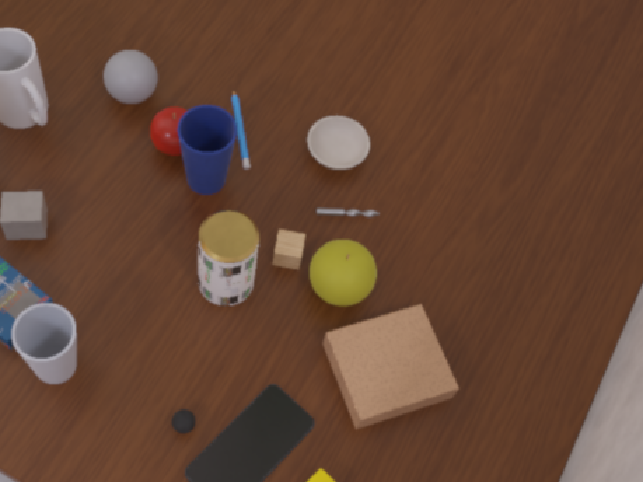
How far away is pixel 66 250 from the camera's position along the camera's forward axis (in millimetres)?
1142

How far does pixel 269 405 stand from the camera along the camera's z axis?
3.523 ft

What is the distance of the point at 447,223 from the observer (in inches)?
48.10

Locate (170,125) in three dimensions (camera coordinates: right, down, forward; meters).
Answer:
(-0.187, -0.143, 1.177)

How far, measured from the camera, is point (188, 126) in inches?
44.94

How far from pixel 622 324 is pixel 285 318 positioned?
41.3 centimetres

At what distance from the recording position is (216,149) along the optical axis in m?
1.192

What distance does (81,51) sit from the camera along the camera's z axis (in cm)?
128.2

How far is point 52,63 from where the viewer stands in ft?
4.155

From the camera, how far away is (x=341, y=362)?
1.080 meters

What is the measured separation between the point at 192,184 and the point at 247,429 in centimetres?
31.6

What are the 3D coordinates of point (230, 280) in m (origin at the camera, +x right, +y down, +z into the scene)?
(-0.102, 0.045, 1.068)

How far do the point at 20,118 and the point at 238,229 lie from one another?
0.356 m

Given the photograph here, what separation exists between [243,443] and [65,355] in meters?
0.217

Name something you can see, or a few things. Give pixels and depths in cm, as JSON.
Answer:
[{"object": "phone", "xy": [250, 449], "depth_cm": 104.8}, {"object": "cup", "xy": [46, 341], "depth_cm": 106.4}, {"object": "bowl", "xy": [338, 142], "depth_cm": 125.6}]
